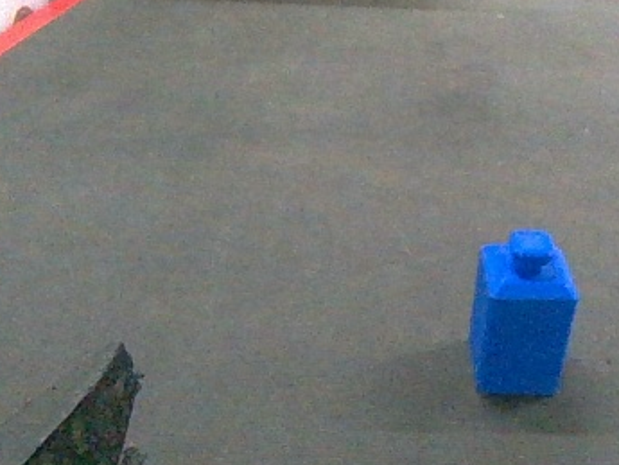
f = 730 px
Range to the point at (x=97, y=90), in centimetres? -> Its depth is about 79.5 cm.
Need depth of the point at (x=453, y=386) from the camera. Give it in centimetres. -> 39.9 cm from the camera.
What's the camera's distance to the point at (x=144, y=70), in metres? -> Depth: 0.843 m.
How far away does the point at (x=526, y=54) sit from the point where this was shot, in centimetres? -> Roughly 89.6 cm from the viewpoint.
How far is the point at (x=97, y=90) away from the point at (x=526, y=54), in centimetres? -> Best guess: 51.4 cm.
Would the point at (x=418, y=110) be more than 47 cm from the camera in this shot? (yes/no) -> yes
